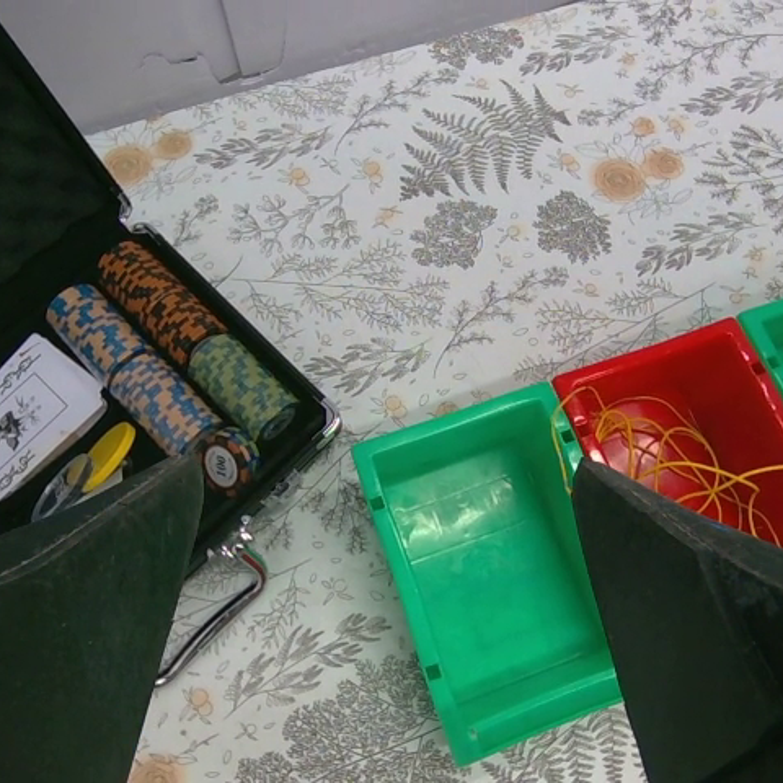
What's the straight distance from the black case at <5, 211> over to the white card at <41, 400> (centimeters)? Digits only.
12
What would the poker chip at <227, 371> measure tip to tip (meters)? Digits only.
0.08
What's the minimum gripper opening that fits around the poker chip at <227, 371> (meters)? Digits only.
0.04
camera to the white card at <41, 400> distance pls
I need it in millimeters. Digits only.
411
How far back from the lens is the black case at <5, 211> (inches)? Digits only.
16
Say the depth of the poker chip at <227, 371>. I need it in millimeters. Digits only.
399
